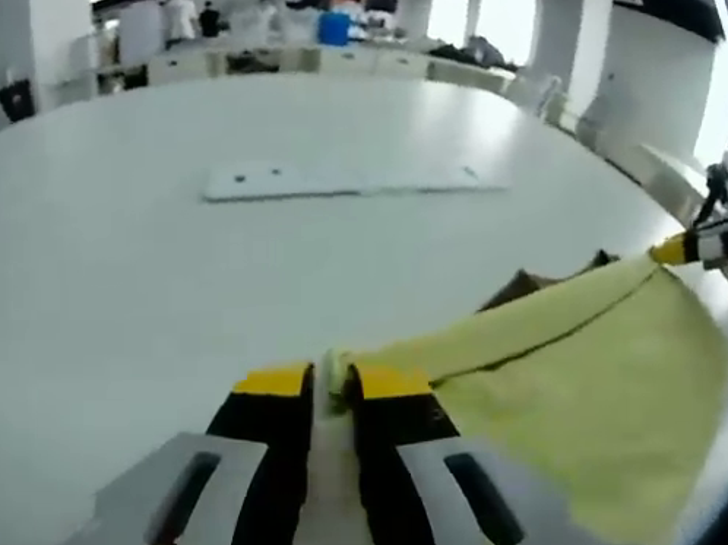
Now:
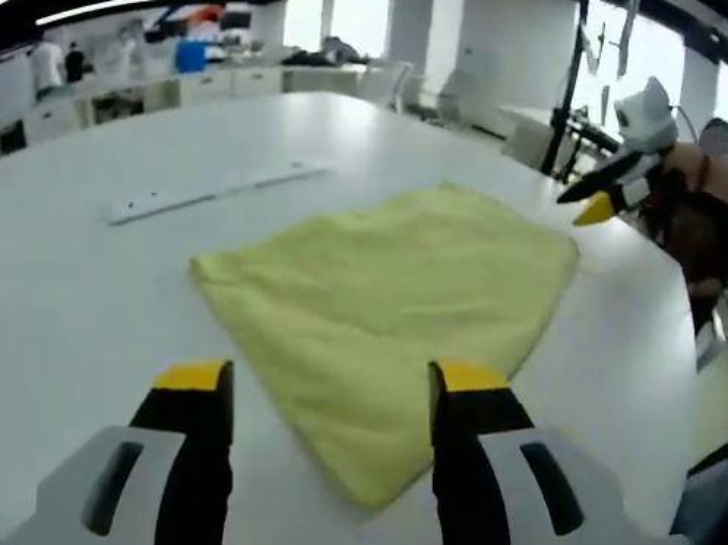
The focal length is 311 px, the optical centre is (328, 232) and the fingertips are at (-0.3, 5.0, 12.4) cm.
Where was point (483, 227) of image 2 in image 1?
[676, 326]
